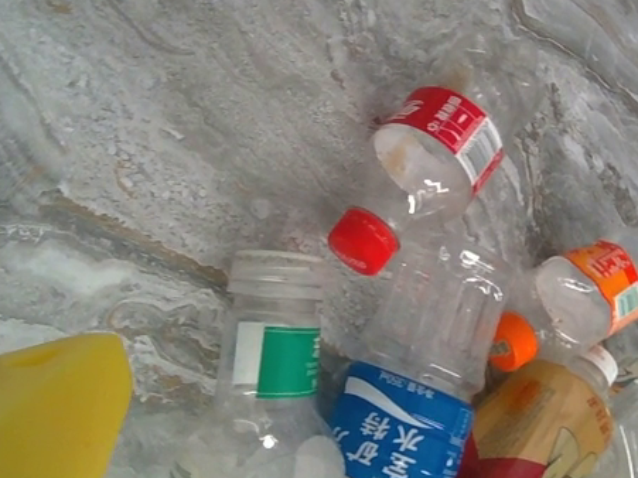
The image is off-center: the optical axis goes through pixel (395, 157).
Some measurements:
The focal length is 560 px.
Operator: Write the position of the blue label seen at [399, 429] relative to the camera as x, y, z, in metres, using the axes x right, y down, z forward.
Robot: (0.002, 0.117, 0.238)
